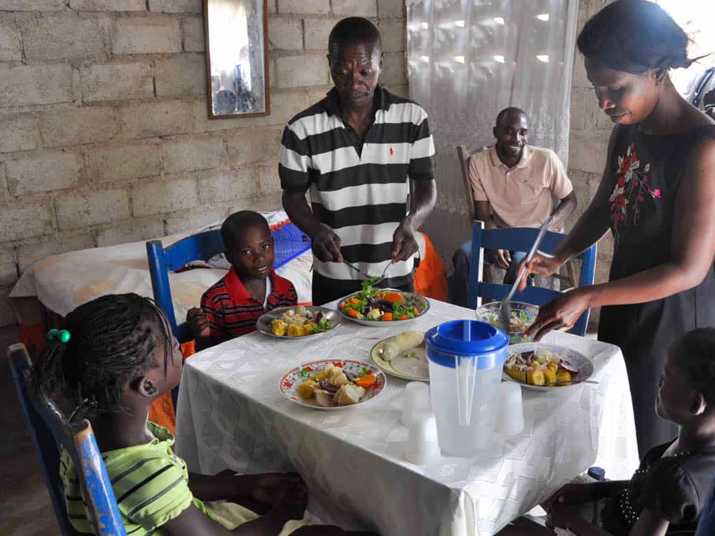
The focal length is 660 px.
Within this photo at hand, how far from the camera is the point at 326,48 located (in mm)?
4356

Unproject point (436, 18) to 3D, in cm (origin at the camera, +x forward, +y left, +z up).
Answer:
(439, -53, 166)

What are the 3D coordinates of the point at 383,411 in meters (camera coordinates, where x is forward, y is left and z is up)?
(1.40, -0.06, -0.30)

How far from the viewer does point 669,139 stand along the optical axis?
1.55m

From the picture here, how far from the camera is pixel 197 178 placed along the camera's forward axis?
3986mm

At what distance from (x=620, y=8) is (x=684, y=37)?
6.3 inches

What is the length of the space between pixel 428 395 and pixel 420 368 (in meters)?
0.21

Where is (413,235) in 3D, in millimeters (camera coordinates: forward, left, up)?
(2189, -185, 107)

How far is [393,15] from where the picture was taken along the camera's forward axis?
467 centimetres

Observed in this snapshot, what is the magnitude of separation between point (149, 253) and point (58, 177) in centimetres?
178

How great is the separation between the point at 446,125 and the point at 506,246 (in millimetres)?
2393

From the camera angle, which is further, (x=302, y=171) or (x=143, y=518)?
(x=302, y=171)

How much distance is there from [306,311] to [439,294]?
7.16 ft

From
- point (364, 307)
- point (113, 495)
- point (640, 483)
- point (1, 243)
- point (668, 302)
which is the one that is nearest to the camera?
point (113, 495)

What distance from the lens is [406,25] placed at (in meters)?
4.67

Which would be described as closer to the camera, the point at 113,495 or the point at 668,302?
the point at 113,495

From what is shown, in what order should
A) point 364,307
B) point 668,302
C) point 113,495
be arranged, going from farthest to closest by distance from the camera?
point 364,307
point 668,302
point 113,495

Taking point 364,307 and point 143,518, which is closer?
point 143,518

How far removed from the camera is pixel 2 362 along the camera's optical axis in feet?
11.5

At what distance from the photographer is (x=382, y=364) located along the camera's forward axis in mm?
1598

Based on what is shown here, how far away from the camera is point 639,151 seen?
164 cm

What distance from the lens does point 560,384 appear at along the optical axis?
144 centimetres

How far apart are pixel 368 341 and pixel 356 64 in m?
0.93
